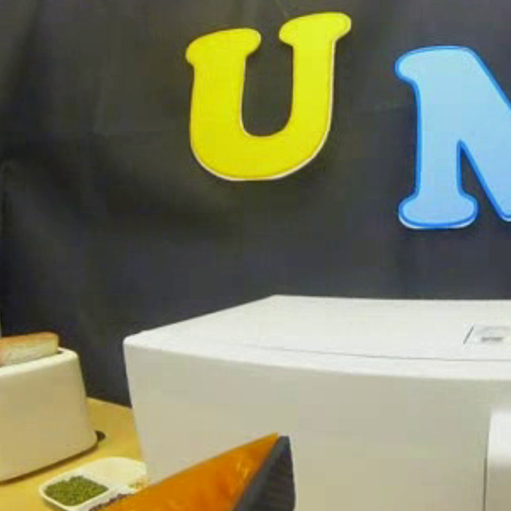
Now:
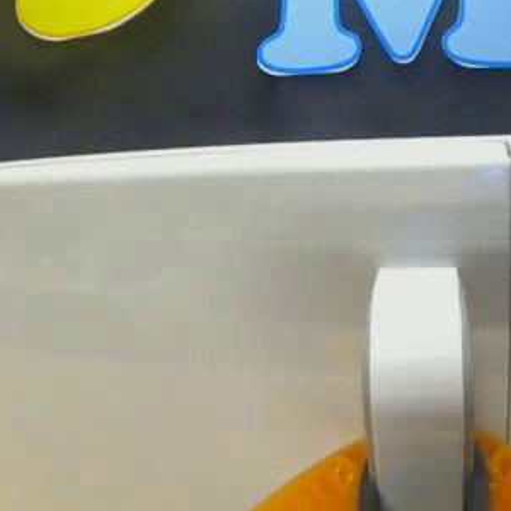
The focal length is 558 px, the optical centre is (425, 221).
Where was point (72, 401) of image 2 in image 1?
[341, 468]
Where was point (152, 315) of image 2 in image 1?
[392, 434]
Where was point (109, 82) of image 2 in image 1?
[277, 219]
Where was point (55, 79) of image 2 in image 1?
[233, 211]
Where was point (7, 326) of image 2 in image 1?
[310, 435]
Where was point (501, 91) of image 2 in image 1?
out of view
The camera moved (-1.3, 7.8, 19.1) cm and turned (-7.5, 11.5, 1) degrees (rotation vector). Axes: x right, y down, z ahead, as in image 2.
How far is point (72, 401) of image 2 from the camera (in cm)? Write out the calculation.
Same point in image 1: (341, 468)
Lens distortion: too large to triangulate
Depth ~ 13.0 cm
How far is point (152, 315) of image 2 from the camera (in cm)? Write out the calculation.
Same point in image 1: (392, 434)
Lens distortion: too large to triangulate
Depth ~ 12.5 cm
